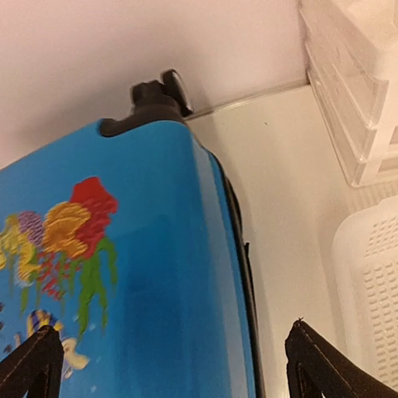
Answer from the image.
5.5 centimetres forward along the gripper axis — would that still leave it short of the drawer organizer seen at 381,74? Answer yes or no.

Yes

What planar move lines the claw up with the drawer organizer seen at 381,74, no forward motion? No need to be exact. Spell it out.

Right by sixteen centimetres / up by ten centimetres

